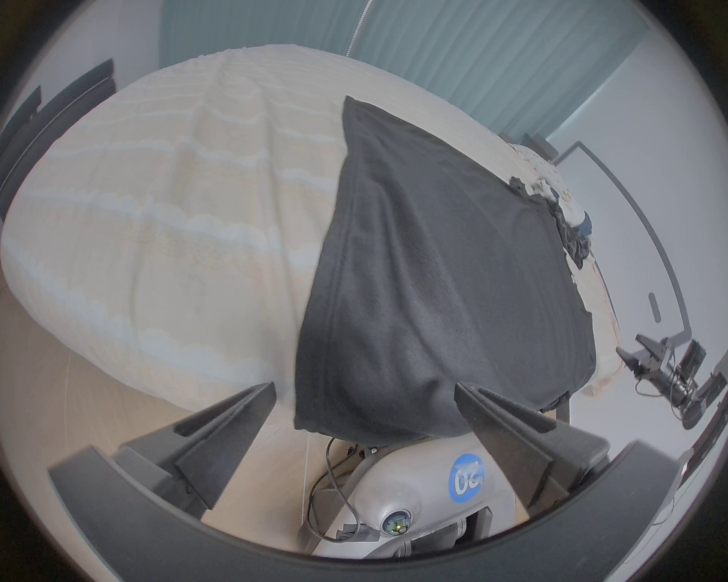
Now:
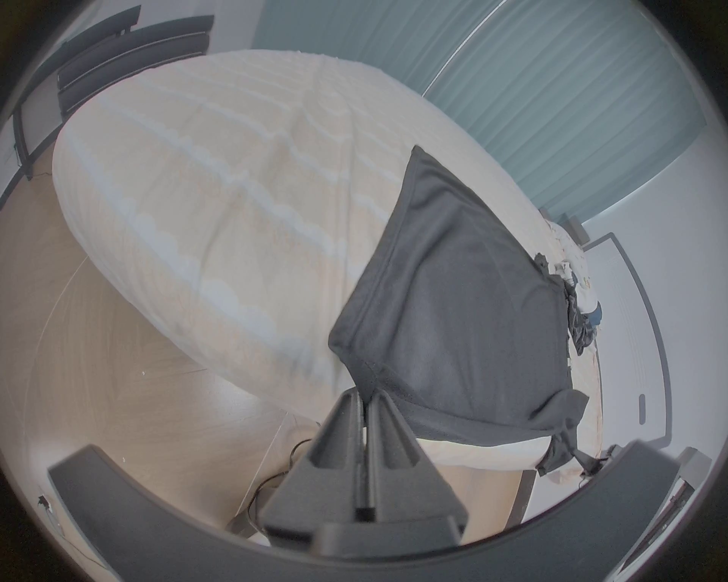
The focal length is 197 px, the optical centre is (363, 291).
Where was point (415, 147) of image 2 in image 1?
[347, 99]
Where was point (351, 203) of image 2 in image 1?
[277, 183]
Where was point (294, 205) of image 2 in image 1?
[210, 211]
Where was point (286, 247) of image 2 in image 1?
[210, 263]
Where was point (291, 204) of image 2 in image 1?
[206, 211]
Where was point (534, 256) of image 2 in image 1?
[508, 181]
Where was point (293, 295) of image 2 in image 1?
[232, 315]
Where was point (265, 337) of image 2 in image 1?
[219, 374]
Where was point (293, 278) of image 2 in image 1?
[227, 295]
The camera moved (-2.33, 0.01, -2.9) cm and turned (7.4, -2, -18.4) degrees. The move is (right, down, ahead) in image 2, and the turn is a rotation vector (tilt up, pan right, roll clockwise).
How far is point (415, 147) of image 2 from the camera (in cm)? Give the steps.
In image 1: (347, 99)
Lens distortion: too large to triangulate
Estimated depth ≈ 30.8 cm
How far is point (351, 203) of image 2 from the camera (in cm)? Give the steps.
In image 1: (277, 183)
Lens distortion: too large to triangulate
Estimated depth ≈ 17.5 cm
